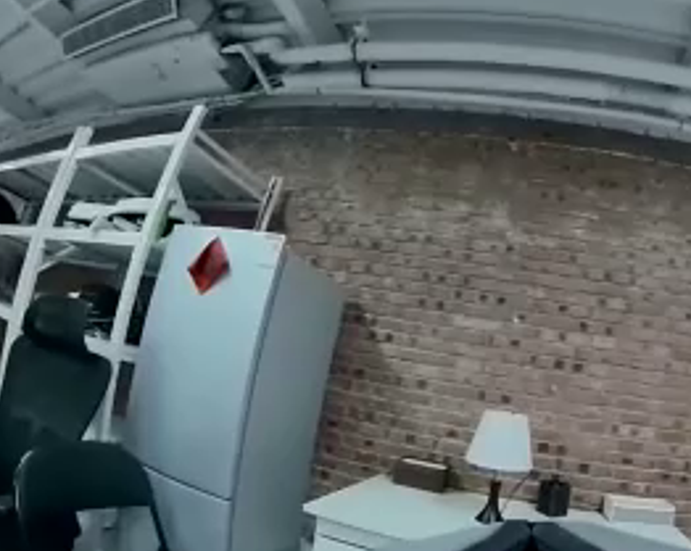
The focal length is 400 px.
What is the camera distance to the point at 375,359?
1.782 metres

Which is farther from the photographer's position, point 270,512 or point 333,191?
point 333,191

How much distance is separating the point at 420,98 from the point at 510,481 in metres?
1.961

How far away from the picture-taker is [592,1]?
1.465 meters

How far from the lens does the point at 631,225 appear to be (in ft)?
4.844

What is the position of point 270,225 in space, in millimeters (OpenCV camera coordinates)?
(-397, -262, 2264)

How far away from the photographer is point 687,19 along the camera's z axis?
1.262 m

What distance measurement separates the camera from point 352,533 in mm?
1063

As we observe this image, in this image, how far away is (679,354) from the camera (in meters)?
1.217

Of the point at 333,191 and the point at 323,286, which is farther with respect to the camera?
the point at 333,191

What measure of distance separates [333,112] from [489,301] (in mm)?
1460

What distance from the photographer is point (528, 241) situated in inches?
65.20

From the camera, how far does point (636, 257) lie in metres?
1.423

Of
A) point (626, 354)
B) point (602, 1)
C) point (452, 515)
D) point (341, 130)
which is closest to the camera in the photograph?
point (452, 515)

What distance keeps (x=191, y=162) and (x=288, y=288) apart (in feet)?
2.825

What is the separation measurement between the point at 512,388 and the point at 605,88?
1.423 m

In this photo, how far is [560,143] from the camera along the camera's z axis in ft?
5.759

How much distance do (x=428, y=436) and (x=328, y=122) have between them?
1782 mm

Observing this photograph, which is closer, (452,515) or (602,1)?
(452,515)

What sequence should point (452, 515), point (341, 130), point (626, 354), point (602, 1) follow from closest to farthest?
point (452, 515) < point (626, 354) < point (602, 1) < point (341, 130)

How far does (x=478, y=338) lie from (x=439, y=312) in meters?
0.215

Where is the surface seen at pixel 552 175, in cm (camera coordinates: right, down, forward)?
(93.8, -51.3, 171.3)

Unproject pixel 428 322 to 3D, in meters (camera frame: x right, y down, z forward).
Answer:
(0.351, 0.205, 1.730)
